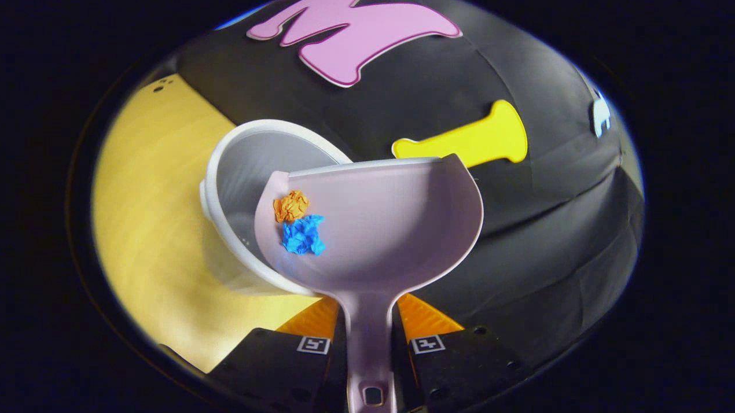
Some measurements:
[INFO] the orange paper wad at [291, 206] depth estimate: 16.9 centimeters.
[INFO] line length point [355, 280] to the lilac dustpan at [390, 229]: 5.8 centimeters.
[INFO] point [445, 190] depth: 16.5 centimeters.
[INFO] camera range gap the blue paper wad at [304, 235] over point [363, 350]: 9.1 centimeters.
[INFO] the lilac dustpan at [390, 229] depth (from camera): 16.0 centimeters.
